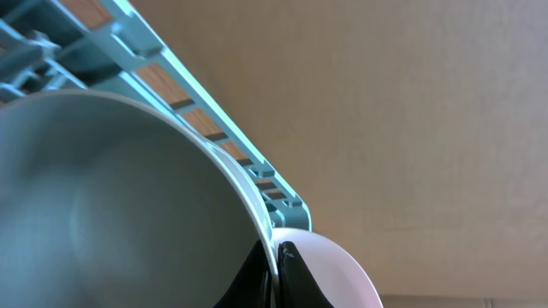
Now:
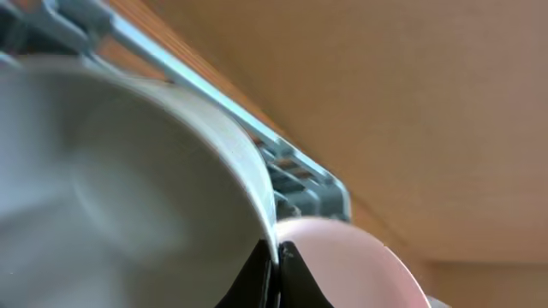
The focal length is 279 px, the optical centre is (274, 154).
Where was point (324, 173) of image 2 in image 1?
[295, 195]
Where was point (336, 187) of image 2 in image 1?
[303, 209]
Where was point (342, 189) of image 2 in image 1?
[307, 211]
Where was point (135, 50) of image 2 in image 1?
[174, 73]
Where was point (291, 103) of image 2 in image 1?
[267, 134]
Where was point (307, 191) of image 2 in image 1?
[277, 211]
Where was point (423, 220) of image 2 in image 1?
[366, 252]
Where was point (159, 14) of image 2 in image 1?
[165, 42]
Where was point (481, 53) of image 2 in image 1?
[419, 113]
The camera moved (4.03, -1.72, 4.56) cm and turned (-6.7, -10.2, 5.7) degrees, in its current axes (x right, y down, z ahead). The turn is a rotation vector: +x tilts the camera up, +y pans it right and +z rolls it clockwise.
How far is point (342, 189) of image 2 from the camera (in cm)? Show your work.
Match in image 1: (307, 211)
Lens distortion: small
Without the rotation = (307, 211) rotated by (6.7, 10.2, -5.7) degrees = (362, 173)
Parallax in x = 362 − 342 = 20 px
Pixels from centre = 362 − 274 = 88 px
Depth = (focal length × move right − pixels from centre × move ahead) ÷ parallax = (279 × 4.03 − 88 × 4.56) ÷ 20 = (1124.37 − 401.28) ÷ 20 = 723.09 ÷ 20 = 36.2 cm
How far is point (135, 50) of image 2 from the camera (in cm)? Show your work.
Match in image 1: (174, 73)
Lens distortion: small
Without the rotation = (174, 73) rotated by (6.7, 10.2, -5.7) degrees = (216, 49)
Parallax in x = 216 − 135 = 81 px
Pixels from centre = 216 − 274 = -58 px
Depth = (focal length × move right − pixels from centre × move ahead) ÷ parallax = (279 × 4.03 − (-58) × 4.56) ÷ 81 = (1124.37 − (-264.48)) ÷ 81 = 1388.85 ÷ 81 = 17.1 cm
